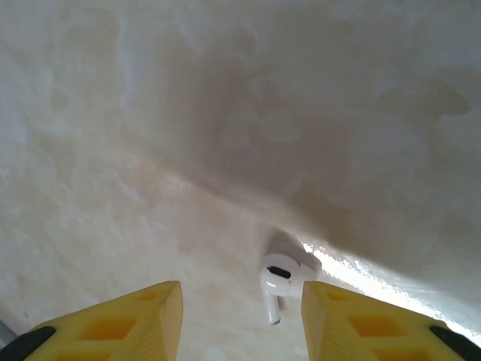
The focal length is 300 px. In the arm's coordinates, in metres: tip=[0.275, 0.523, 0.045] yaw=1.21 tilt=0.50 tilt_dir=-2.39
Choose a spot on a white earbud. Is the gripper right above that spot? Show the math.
White earbud: at (282, 276)
Going straight down, the gripper lands at: (270, 260)
Error right in the picture ~ 0.006 m
Error up in the picture ~ -0.003 m
Picture right, in the arm's axes = (cos(yaw), sin(yaw)) = (cos(1.21), sin(1.21)) = (0.353, 0.936)
Picture up, in the arm's axes = (-sin(yaw), cos(yaw)) = (-0.936, 0.353)
Move = error right * picture right + error up * picture up = 0.006 * (0.353, 0.936) + (-0.003) * (-0.936, 0.353) = (0.005, 0.005) m
Goal = tip + move = (0.275, 0.523) + (0.005, 0.005) = (0.280, 0.528) m
Length of the move = sqrt(0.005**2 + 0.005**2) = 0.007 m
Lined up (within 0.02 m)? 0.007 < 0.02, so yes
